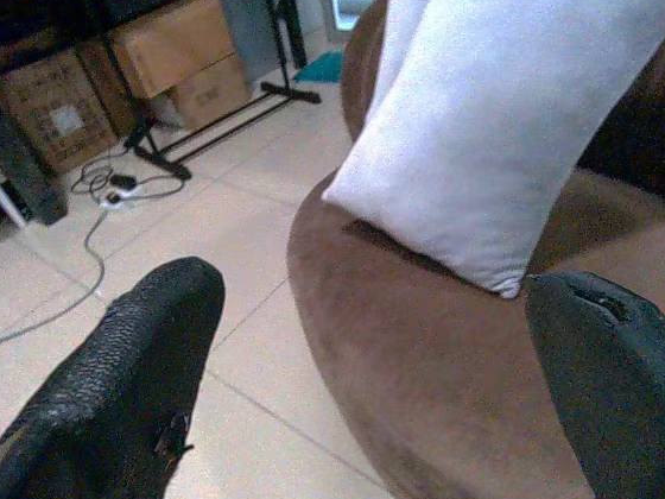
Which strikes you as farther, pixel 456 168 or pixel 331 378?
pixel 331 378

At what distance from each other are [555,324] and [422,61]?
0.50 meters

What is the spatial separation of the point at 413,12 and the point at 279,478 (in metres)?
0.79

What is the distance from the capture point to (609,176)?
72.9 cm

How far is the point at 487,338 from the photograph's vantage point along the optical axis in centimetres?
52.0

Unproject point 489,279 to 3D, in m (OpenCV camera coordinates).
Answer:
(0.178, 0.034, 0.542)

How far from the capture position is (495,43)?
1.588ft

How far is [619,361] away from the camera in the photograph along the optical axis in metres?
0.07

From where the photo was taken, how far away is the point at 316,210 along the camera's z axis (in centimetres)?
77.4

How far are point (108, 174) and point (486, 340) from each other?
1755 mm

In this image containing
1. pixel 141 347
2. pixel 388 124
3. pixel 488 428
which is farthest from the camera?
pixel 388 124

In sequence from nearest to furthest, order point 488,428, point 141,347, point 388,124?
point 141,347 → point 488,428 → point 388,124

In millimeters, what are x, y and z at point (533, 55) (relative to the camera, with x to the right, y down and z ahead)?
(199, -192, 471)

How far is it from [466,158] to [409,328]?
20.0 centimetres

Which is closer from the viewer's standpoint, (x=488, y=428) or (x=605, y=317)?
(x=605, y=317)

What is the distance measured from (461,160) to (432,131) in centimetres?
4.5

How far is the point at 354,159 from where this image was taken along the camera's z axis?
1.969ft

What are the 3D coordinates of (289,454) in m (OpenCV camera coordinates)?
(-0.080, 0.382, 0.899)

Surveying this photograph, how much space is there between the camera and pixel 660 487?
6.5 cm

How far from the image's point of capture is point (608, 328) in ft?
0.24

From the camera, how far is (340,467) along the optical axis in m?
0.86

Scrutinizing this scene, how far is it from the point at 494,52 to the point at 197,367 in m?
0.49

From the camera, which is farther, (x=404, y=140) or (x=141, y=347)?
(x=404, y=140)
